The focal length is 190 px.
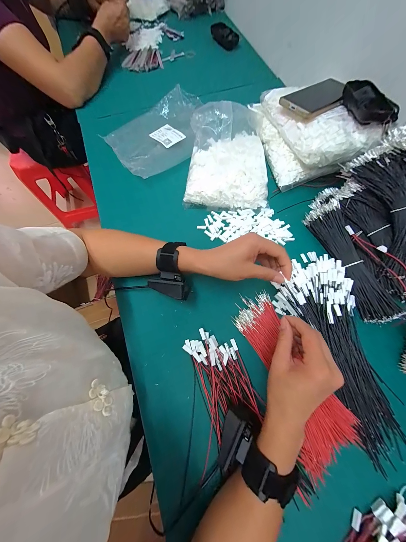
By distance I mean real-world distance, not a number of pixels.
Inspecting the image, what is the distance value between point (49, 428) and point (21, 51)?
71.9cm

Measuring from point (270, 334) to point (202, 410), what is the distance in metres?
0.16

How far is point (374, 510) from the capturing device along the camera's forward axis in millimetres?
247

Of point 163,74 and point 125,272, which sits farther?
point 163,74

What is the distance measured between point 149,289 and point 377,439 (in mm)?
420

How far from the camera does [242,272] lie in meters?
0.26

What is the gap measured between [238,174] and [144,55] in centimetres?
58.8

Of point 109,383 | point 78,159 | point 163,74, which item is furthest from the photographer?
point 78,159

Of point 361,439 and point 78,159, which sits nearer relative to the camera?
point 361,439

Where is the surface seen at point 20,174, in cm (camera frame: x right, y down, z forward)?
(-82.0, -43.5, 83.3)

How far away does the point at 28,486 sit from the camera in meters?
0.14

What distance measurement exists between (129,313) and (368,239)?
471 mm

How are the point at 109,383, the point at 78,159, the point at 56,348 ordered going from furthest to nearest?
the point at 78,159 → the point at 109,383 → the point at 56,348

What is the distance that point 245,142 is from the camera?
43.2 cm

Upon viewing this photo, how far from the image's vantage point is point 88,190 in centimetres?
95.7

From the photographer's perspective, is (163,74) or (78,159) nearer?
(163,74)

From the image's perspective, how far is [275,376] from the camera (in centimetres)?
22.5

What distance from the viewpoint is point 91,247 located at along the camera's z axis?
29.3 cm

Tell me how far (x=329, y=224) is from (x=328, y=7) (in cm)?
149.9

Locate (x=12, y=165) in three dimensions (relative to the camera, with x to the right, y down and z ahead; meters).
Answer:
(-0.816, -0.449, 0.792)

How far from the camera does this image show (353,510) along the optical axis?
0.827ft

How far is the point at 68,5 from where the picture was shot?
60.7 cm

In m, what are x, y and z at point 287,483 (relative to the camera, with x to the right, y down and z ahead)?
(0.092, 0.232, 0.202)
